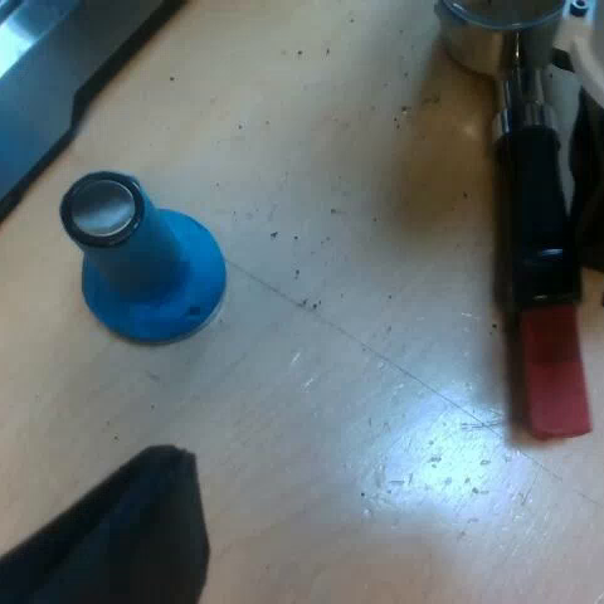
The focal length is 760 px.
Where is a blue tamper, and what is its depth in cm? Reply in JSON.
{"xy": [147, 266], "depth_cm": 24.4}
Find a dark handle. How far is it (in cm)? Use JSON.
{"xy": [537, 190], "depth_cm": 28.4}
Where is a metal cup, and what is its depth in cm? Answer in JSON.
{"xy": [487, 33], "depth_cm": 29.4}
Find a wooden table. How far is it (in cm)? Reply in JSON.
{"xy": [366, 376], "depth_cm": 28.8}
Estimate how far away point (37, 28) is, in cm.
25.5
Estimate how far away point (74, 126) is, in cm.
30.2
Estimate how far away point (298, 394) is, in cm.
28.4
